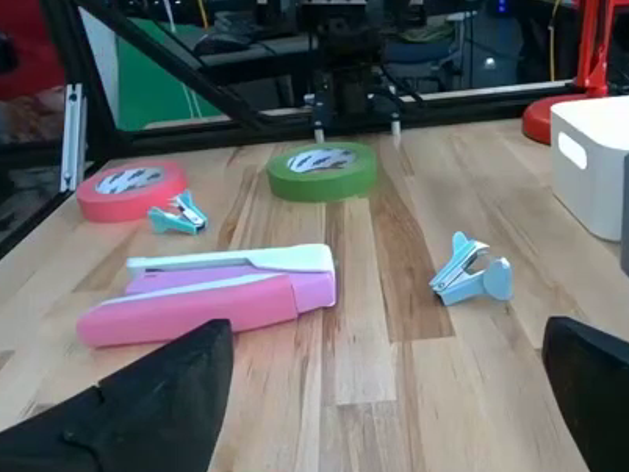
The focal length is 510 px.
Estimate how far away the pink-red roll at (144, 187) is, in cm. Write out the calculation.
Physical size ≈ 11.4 cm
Edges: (81, 206), (184, 176)
Size in pixels = √((184 − 81)² + (206 − 176)²) = 107 px
Depth = focal length × physical size / size in pixels = 510 × 11.4 / 107 = 54.3 cm
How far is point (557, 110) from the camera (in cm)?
46.2
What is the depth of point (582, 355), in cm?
9.2
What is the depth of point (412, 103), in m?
0.749
